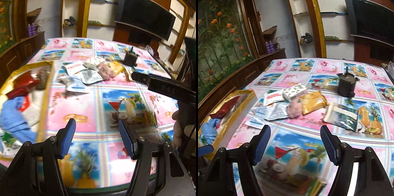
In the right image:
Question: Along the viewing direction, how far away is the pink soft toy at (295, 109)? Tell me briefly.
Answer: From the lens, the pink soft toy at (295, 109) is about 0.221 meters away.

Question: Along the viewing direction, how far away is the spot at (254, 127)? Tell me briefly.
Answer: From the lens, the spot at (254, 127) is about 0.235 meters away.

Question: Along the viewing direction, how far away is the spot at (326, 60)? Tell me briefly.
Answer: From the lens, the spot at (326, 60) is about 0.486 meters away.

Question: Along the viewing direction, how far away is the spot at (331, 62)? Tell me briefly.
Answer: From the lens, the spot at (331, 62) is about 0.465 meters away.

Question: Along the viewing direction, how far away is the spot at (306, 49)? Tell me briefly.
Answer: From the lens, the spot at (306, 49) is about 1.414 meters away.

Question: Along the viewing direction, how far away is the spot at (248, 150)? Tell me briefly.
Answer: From the lens, the spot at (248, 150) is about 0.064 meters away.

